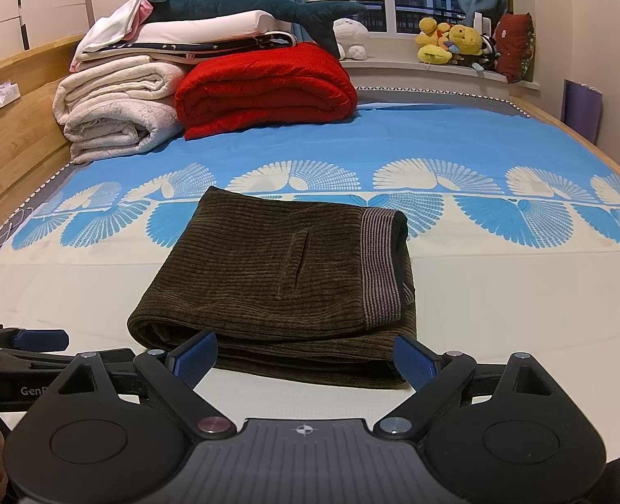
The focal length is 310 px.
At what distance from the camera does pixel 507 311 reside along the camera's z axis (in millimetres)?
331

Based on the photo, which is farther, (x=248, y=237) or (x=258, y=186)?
(x=258, y=186)

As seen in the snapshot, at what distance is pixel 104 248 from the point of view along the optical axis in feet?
1.694

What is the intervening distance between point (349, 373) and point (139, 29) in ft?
4.234

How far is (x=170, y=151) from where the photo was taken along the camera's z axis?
2.922ft

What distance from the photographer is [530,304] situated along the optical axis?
0.332 metres

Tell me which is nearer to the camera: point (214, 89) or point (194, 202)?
point (194, 202)

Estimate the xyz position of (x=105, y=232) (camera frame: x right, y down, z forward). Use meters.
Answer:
(-0.443, -0.046, 0.560)

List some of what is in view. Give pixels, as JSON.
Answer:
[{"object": "wooden bed rail", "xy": [17, 123]}]

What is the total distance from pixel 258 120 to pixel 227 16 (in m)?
0.418

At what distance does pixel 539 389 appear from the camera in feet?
0.211

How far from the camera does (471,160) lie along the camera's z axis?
0.657 metres

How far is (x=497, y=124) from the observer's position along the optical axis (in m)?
0.871

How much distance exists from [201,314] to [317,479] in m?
0.272

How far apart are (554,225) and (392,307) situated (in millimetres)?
436

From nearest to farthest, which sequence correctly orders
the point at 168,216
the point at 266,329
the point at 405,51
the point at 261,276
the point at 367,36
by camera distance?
the point at 266,329, the point at 261,276, the point at 168,216, the point at 367,36, the point at 405,51

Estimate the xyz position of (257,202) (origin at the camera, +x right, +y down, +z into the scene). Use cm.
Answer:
(-7.3, -7.1, 42.6)

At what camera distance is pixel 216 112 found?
0.894m
